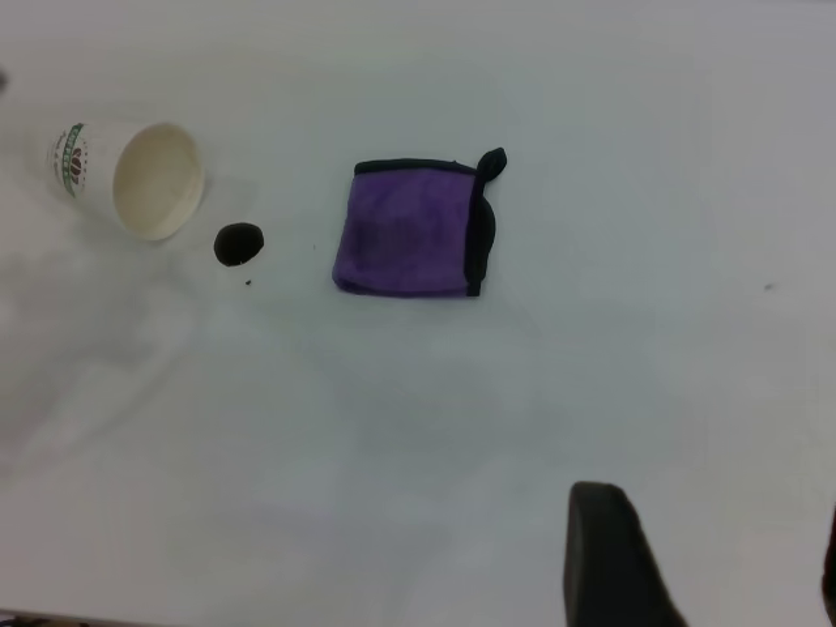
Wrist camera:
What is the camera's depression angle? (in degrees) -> 57
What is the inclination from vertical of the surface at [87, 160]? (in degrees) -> 51
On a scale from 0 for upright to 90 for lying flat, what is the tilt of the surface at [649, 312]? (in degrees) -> 90
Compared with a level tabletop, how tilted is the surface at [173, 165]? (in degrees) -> 80
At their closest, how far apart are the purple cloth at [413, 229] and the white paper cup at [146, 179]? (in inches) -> 5
